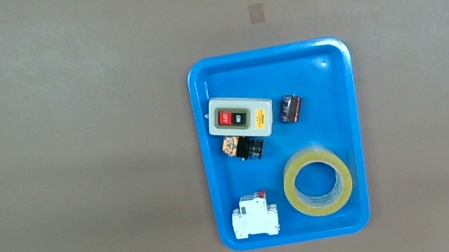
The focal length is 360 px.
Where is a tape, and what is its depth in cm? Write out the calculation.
Position in the image: (328, 204)
Opposite edges: (318, 147), (318, 215)
Apparent span = 215 − 147 = 68 px
True span ≈ 11.5 cm
Distance from the camera = focal length × true span / apparent span = 360 × 11.5 / 68 = 60.9 cm
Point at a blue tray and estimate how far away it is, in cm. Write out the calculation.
Position in the image: (311, 69)
Opposite edges: (265, 48), (297, 241)
Apparent span = √((297 − 265)² + (241 − 48)²) = 196 px
True span ≈ 32.9 cm
Distance from the camera = focal length × true span / apparent span = 360 × 32.9 / 196 = 60.4 cm
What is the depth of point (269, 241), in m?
0.62
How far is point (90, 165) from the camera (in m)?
0.62
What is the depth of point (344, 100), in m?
0.58
